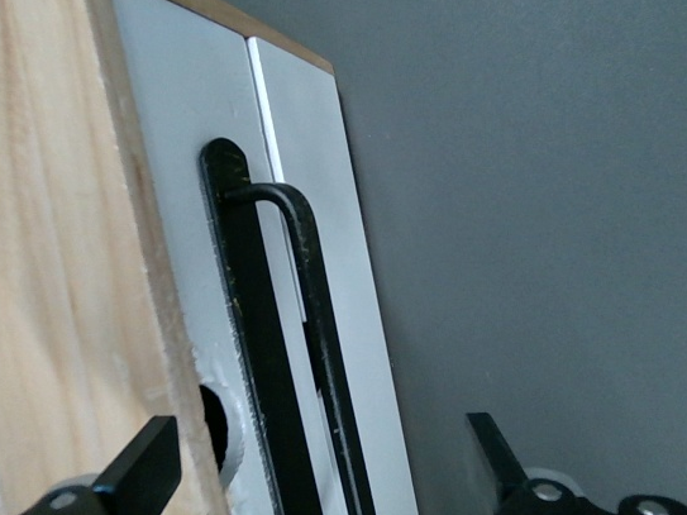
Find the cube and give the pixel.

can't see any cube

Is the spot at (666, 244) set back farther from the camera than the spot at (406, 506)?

no

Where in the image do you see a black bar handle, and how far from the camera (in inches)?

(313, 332), 8 inches

